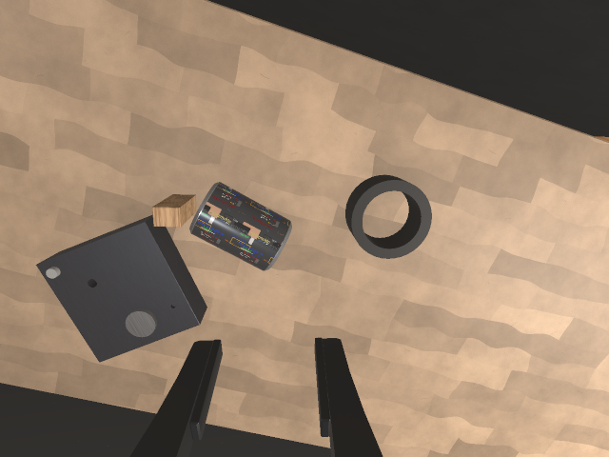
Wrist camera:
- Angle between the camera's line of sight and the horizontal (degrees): 74°
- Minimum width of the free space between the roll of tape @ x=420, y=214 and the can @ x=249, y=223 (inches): 3.0 in
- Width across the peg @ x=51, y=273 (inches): 0.5 in
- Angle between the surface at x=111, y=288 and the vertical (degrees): 90°
